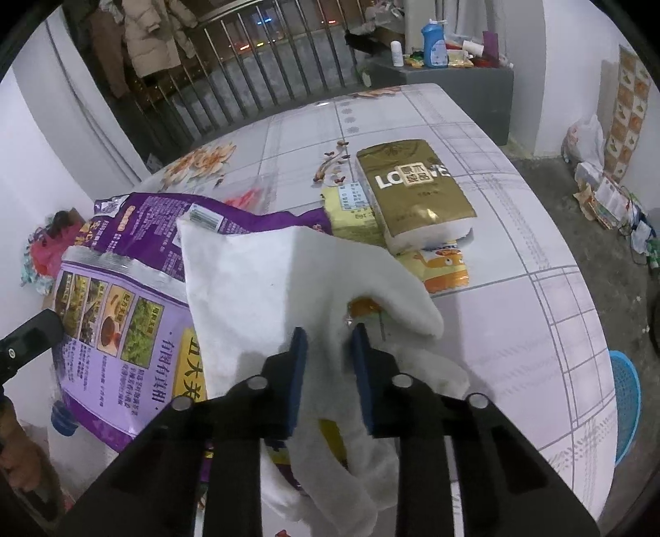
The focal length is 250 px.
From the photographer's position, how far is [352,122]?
259 mm

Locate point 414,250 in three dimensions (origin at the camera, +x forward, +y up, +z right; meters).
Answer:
(0.145, 0.014, 0.052)

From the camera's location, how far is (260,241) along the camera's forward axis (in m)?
0.143

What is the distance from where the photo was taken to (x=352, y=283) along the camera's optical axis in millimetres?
124

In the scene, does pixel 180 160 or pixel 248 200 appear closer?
pixel 248 200

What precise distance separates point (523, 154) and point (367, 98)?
42.32 inches

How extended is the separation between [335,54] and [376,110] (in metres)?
2.024

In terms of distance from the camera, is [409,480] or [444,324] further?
[444,324]

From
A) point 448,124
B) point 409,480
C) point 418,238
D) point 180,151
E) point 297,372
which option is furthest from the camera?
point 180,151

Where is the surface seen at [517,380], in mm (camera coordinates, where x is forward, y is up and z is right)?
(94, -54, 96)

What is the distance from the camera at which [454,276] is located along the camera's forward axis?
133 millimetres

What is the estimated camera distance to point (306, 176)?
0.224 m

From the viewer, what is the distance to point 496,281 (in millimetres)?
125

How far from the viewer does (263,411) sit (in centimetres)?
6.6

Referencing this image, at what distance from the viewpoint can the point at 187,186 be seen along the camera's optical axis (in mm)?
291

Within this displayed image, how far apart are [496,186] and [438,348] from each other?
5.62 inches

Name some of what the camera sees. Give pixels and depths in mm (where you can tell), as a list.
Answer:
- grey cabinet (453, 79): 614 mm
- yellow wrapper (330, 438)
- gold tissue pack (412, 194): 131 mm
- blue basket (626, 405)
- crumpled white tissue (264, 281)

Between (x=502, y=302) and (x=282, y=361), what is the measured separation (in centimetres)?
12.0
